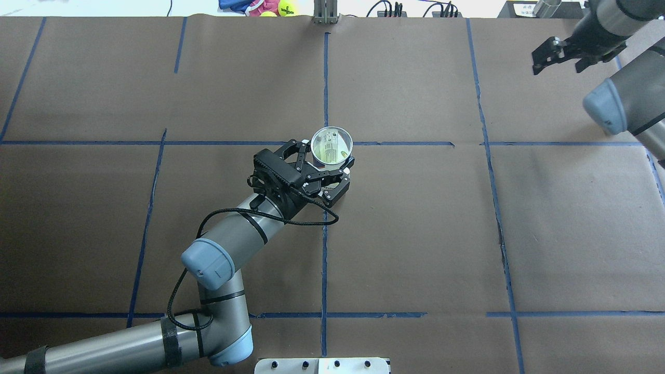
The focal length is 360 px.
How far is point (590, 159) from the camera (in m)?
0.887
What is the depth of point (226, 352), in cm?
58.9
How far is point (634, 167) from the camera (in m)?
0.884
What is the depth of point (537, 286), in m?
0.785
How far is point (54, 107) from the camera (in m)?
0.930
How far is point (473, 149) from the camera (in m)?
0.894
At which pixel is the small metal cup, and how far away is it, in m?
(543, 8), 1.072 m
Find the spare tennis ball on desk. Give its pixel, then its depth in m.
(285, 8), 1.122 m
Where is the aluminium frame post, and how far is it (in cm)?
(325, 12), 99.2 cm
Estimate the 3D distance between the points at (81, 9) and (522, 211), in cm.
144.2
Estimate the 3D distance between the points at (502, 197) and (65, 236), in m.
0.997
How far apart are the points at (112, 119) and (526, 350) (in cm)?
109.0
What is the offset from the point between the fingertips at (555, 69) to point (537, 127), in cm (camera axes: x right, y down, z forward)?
5.6, 9.2, 16.5
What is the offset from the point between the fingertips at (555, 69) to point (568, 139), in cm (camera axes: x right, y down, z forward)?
12.2, 12.7, 14.7
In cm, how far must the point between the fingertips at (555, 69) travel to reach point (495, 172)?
25.0
